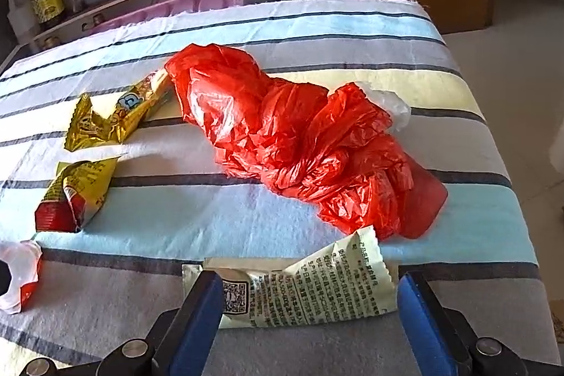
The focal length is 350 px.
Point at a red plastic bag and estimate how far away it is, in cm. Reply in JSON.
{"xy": [318, 148], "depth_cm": 12.1}
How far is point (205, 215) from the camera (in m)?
0.163
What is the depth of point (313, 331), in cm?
12.3
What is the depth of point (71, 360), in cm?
11.6
